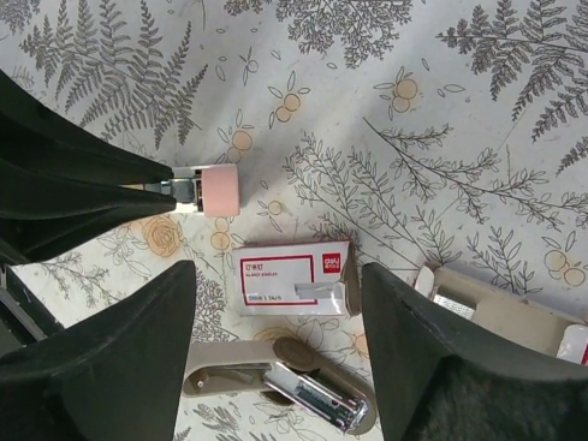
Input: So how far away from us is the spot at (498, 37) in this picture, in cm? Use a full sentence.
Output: The range from the camera to the spot at (498, 37) is 21.3 cm.
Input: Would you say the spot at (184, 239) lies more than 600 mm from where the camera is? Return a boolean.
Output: false
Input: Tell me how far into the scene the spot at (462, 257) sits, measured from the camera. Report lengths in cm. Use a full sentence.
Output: In camera coordinates, the spot at (462, 257) has a depth of 23.1 cm.
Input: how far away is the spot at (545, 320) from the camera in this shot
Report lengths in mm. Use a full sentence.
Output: From the viewpoint of this photo, the spot at (545, 320) is 218 mm away.
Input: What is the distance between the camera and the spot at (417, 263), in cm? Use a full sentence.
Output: Looking through the camera, the spot at (417, 263) is about 23.9 cm away.
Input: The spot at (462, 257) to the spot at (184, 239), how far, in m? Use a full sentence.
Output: Measured in 3D, the distance from the spot at (462, 257) to the spot at (184, 239) is 0.161 m.
